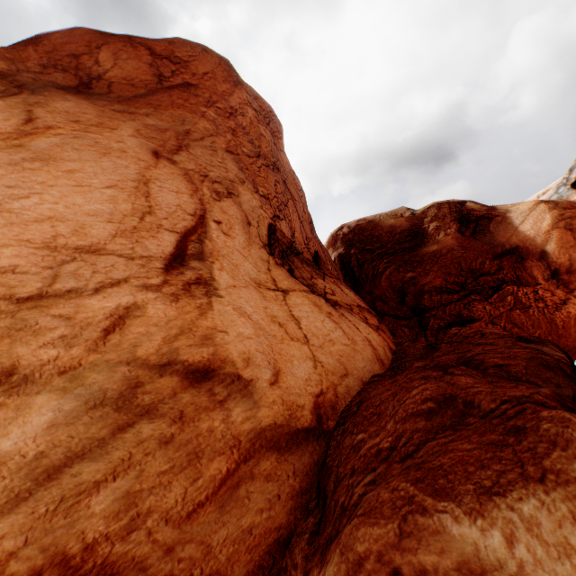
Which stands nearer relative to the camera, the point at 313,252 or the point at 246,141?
the point at 246,141

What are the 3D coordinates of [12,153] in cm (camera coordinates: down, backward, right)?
(-261, -559, -535)

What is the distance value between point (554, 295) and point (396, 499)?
16.4m

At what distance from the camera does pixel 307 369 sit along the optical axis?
5938mm

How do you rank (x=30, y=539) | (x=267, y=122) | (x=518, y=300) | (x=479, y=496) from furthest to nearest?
(x=518, y=300) → (x=267, y=122) → (x=30, y=539) → (x=479, y=496)

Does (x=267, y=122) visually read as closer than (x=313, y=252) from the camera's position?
No

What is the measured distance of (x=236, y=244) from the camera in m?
7.35

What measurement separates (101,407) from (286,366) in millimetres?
3105

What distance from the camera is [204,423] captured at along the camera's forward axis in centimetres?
457

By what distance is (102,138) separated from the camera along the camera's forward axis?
6.77 meters

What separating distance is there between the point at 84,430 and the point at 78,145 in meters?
5.91

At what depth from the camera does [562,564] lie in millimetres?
2264

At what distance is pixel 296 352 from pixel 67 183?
5596mm

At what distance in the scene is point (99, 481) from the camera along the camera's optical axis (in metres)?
3.67

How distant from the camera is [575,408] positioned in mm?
3303

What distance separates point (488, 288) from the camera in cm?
1548

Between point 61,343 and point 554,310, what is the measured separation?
63.3 ft

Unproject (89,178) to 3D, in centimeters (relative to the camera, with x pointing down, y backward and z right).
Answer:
(-222, -585, -403)

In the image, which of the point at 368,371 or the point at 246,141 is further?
the point at 246,141

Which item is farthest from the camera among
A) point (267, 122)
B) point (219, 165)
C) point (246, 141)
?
point (267, 122)

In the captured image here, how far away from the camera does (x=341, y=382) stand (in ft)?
20.5

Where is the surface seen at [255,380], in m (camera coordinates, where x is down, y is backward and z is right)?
(1.66, -5.18, -0.59)

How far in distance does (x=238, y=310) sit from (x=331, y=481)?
3.37 m
